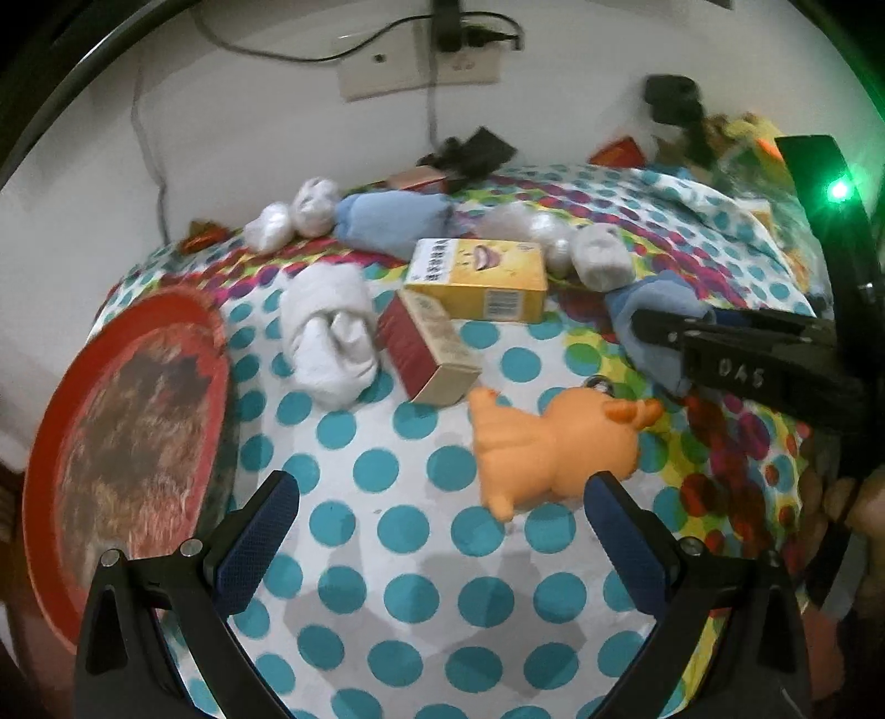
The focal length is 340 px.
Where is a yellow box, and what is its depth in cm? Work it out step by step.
Location: (496, 280)
Endpoints: (407, 274), (546, 283)
Size in the image = sqrt((546 - 407)^2 + (283 - 274)^2) = 139 px
Real size ≈ 8.5 cm
Depth = focal length * real size / size in the image = 340 * 8.5 / 139 = 20.8 cm
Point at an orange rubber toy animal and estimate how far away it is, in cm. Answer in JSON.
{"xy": [530, 458], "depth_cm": 12.0}
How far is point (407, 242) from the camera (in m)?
0.237
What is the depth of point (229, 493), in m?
0.158
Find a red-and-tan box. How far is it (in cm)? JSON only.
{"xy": [437, 368], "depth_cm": 15.8}
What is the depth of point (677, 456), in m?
0.149
